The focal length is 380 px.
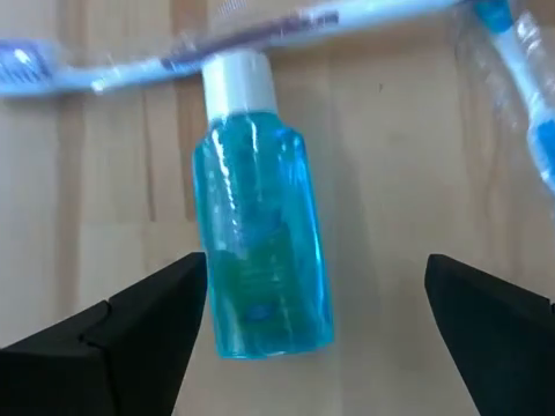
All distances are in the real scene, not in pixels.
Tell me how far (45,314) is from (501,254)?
0.491 feet

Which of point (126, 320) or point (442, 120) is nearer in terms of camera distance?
point (126, 320)

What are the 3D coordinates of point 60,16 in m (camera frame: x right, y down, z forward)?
(-0.077, -0.068, 0.134)

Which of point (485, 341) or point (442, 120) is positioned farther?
point (442, 120)

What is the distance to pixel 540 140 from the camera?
0.120 meters

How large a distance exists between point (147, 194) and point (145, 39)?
0.180 ft

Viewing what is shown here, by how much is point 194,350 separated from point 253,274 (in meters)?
0.038

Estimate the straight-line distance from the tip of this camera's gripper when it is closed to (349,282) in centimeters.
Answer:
1.6

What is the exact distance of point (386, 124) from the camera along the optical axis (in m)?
0.126

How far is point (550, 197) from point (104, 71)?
156mm

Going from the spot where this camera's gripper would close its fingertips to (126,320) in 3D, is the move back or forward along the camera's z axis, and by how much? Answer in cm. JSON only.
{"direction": "back", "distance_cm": 4.1}

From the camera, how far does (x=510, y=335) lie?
71mm

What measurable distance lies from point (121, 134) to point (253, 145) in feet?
0.171

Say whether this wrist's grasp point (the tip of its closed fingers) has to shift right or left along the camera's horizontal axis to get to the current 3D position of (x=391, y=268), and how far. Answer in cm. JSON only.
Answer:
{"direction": "right", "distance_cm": 2.3}

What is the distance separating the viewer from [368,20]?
4.73 inches

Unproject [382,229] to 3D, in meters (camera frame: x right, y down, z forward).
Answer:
(0.034, 0.007, 0.122)

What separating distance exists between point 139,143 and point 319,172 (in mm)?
62

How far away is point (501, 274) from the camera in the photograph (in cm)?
11.9

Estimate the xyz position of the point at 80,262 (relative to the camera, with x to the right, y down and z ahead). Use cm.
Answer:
(-6.5, 1.8, 12.4)

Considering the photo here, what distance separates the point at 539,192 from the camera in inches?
4.78

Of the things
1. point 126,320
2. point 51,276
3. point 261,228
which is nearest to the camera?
point 126,320

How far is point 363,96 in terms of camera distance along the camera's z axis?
128 mm

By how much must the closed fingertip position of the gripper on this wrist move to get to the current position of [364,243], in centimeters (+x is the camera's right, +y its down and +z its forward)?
(1.5, -0.9, 1.3)

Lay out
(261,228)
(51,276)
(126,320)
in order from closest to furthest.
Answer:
1. (126,320)
2. (261,228)
3. (51,276)

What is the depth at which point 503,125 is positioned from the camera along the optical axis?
125 millimetres

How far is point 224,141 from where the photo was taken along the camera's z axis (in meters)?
0.108

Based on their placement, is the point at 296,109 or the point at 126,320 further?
the point at 296,109
